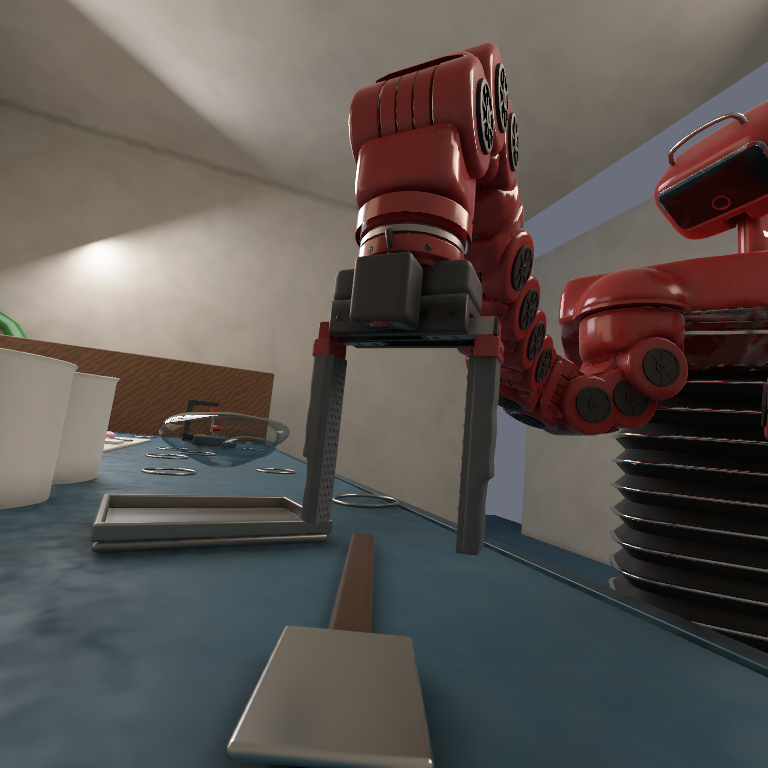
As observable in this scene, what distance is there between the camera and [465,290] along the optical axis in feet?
0.698

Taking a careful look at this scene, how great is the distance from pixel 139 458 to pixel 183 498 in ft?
2.677

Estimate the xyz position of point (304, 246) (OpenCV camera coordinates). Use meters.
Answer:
(-0.772, -1.335, 4.007)

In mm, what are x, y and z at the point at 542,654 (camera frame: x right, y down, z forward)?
(96, 164, 250)

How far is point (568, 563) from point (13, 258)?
5102 millimetres

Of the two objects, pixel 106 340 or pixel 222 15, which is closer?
pixel 222 15

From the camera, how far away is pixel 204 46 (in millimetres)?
2578

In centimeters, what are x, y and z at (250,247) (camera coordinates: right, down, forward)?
(-123.4, -126.2, 381.6)

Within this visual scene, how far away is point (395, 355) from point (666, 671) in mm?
4042

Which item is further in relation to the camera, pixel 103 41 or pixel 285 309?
pixel 285 309

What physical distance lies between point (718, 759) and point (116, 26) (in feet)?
12.242

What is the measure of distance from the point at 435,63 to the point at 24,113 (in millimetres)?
4600

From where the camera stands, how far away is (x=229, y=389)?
3.063 m

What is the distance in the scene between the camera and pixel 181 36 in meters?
2.526

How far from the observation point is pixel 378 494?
0.872 meters

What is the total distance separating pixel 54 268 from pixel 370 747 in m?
4.168

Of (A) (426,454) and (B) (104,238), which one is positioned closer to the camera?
(B) (104,238)

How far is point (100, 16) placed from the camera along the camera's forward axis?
2.448 metres

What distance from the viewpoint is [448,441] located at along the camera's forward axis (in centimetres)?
439.5

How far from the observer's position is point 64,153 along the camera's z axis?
3.338 meters

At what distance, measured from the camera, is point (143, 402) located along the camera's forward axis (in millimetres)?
2850

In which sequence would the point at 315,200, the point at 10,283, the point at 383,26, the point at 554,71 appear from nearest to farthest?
the point at 383,26, the point at 554,71, the point at 10,283, the point at 315,200

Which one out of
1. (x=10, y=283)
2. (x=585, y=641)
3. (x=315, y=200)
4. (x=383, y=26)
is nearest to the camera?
(x=585, y=641)
